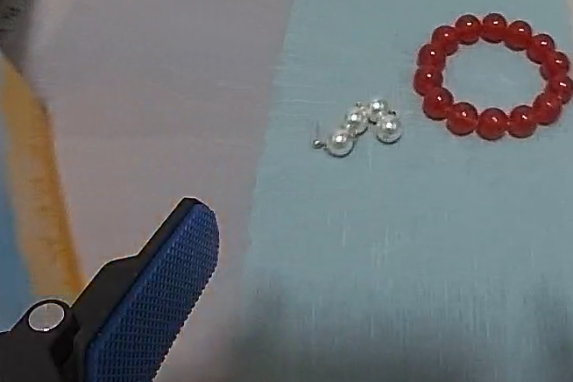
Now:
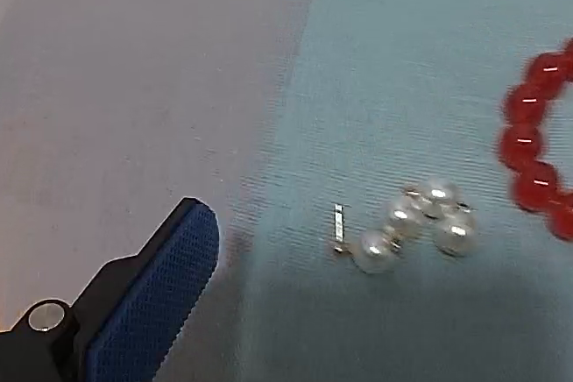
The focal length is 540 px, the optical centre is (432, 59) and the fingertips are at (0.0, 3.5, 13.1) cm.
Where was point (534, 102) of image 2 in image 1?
[437, 54]
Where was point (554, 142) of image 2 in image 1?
[450, 77]
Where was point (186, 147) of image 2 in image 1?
[213, 93]
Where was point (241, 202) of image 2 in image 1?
[255, 122]
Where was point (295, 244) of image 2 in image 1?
[289, 142]
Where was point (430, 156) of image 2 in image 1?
[372, 86]
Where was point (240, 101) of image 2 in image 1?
[249, 63]
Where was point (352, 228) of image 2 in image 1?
[324, 129]
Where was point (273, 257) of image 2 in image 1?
[275, 153]
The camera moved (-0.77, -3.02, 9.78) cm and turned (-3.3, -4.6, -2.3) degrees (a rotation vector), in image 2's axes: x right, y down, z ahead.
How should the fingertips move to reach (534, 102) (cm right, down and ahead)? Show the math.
In image 1: (437, 54)
Lens distortion: small
Without the rotation = (437, 54) rotated by (3.3, 4.6, 2.3) degrees = (481, 24)
Disparity in y = 24 - 102 = -78 px
Pixels from centre = 24 - 59 = -35 px
Depth = (focal length · move down - pixels from centre · move ahead) / disparity = (540 · (-3.02) - (-35) · 9.78) / (-78) = (-1630.8 - (-342.3)) / (-78) = -1288.5 / (-78) = 16.5 cm
Right of the camera = (x - centre x) · depth / focal length = (534 - 432) · 16.5 / 540 = 3.1 cm
Down from the camera = (y - centre y) · depth / focal length = (102 - 59) · 16.5 / 540 = 1.3 cm
Offset = (right, down, depth) - fingertips = (3.1, 1.3, 16.5) - (0.0, 3.5, 13.1) = (3.1, -2.2, 3.4) cm
Between the fingers? no
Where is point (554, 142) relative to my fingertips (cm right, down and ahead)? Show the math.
In image 1: (450, 77)
Lens distortion: small
Without the rotation = (450, 77) rotated by (3.3, 4.6, 2.3) degrees = (493, 47)
Disparity in y = 47 - 142 = -95 px
Pixels from centre = 47 - 59 = -12 px
Depth = (focal length · move down - pixels from centre · move ahead) / disparity = (540 · (-3.02) - (-12) · 9.78) / (-95) = (-1630.8 - (-117.36)) / (-95) = -1513.44 / (-95) = 15.9 cm
Right of the camera = (x - centre x) · depth / focal length = (554 - 432) · 15.9 / 540 = 3.6 cm
Down from the camera = (y - centre y) · depth / focal length = (142 - 59) · 15.9 / 540 = 2.4 cm
Offset = (right, down, depth) - fingertips = (3.6, 2.4, 15.9) - (0.0, 3.5, 13.1) = (3.6, -1.1, 2.8) cm
Between the fingers? no
